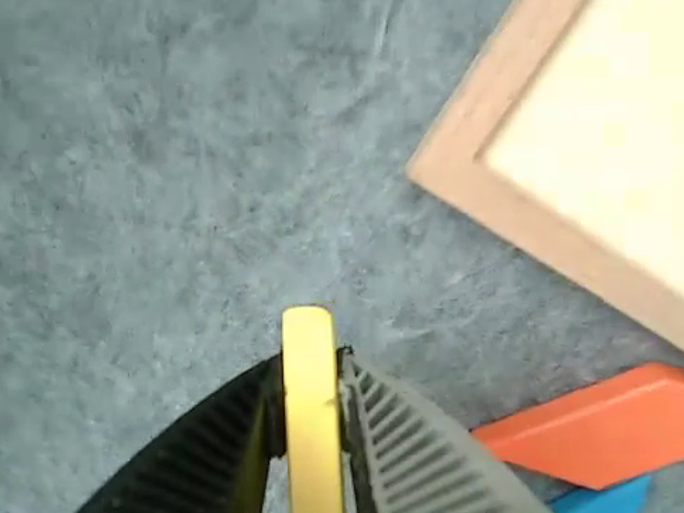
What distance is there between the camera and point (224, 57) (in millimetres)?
135

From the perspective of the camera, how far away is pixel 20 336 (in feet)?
0.536

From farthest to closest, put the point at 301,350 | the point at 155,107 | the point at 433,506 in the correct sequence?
the point at 155,107 > the point at 301,350 > the point at 433,506

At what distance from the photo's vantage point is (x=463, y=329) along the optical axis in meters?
0.157

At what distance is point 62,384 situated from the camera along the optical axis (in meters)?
0.168

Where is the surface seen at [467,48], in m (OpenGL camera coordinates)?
(0.026, 0.042, -0.133)

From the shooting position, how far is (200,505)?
0.088 meters

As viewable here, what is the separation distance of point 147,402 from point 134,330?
2.2 cm

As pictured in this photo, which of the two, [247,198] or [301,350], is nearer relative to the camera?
[301,350]

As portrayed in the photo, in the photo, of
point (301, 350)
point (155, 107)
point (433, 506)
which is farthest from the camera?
point (155, 107)

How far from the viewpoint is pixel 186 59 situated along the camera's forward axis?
13.6cm

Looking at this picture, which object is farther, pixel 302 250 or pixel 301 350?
pixel 302 250

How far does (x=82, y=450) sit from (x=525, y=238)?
13.2 centimetres

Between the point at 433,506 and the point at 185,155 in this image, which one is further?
the point at 185,155

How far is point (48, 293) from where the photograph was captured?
0.158m

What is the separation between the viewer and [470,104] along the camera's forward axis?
5.04 inches

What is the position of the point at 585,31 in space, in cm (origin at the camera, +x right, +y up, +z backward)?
(4.8, 4.4, -12.8)

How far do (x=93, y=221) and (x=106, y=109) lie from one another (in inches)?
1.06

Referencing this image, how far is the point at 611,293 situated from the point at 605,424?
0.035m

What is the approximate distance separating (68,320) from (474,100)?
0.112 metres

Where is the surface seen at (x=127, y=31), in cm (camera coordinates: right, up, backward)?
(-4.5, 4.7, -13.4)

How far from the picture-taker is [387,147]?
0.463 ft
